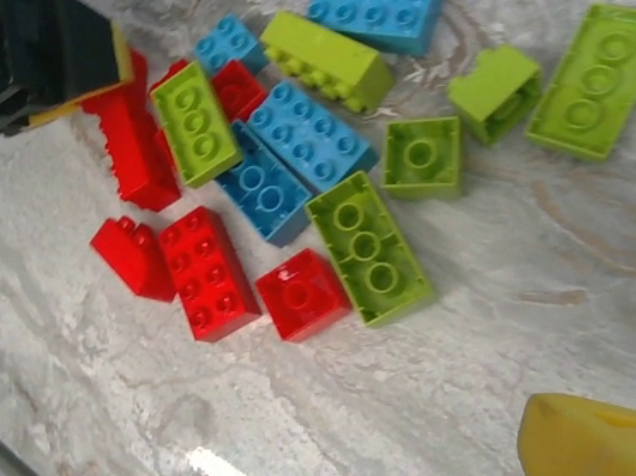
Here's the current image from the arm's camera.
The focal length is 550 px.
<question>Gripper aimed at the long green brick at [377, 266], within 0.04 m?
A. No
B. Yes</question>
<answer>A.</answer>
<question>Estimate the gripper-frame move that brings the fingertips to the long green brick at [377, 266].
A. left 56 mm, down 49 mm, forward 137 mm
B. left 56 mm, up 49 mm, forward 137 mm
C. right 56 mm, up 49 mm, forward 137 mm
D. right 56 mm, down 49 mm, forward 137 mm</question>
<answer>D.</answer>
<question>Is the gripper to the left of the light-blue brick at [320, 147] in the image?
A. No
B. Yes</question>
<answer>B.</answer>
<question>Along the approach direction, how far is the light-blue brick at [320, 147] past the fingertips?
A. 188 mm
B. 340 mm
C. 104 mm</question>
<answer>A.</answer>
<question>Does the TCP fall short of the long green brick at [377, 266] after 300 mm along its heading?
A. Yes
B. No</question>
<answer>B.</answer>
